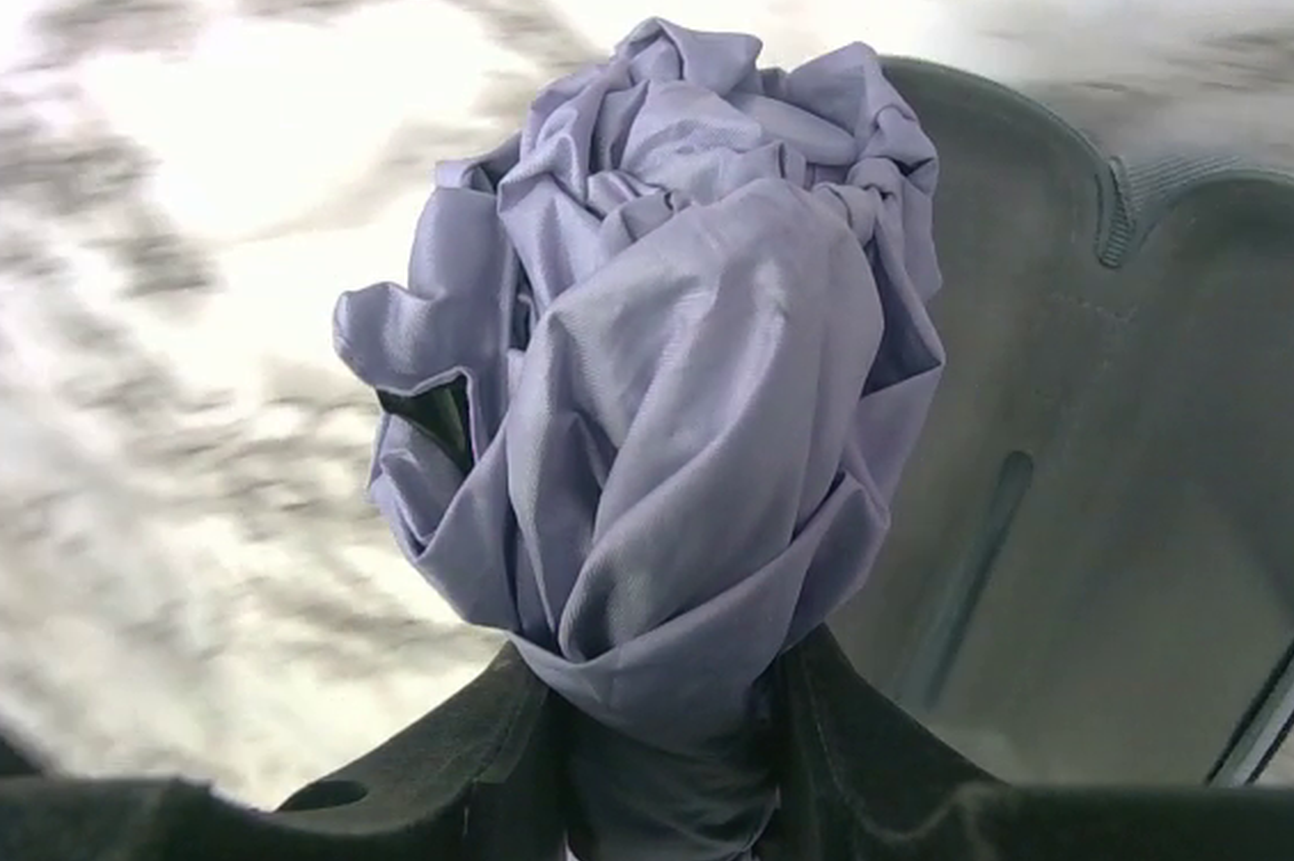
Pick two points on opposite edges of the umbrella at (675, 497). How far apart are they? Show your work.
Real size ≈ 6.7 cm
Endpoints: (380, 404), (873, 560)
Size in the image = √((873 − 380)² + (560 − 404)²) = 517 px
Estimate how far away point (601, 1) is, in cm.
23.0
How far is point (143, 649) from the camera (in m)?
0.477
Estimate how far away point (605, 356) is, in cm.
9.8
